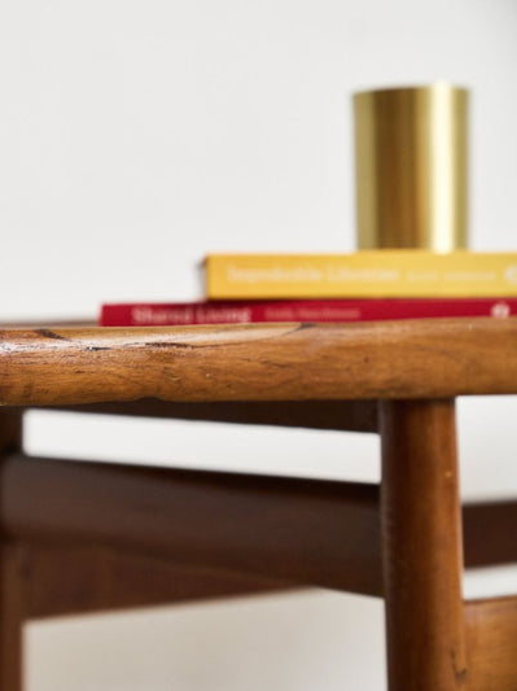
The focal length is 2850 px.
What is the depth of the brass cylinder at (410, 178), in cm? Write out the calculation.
Endpoints: (412, 85), (412, 250)
True span ≈ 9.8 cm
Span in the image = 250 − 85 = 165 px
Depth = focal length × true span / span in the image = 2850 × 9.8 / 165 = 169.3 cm
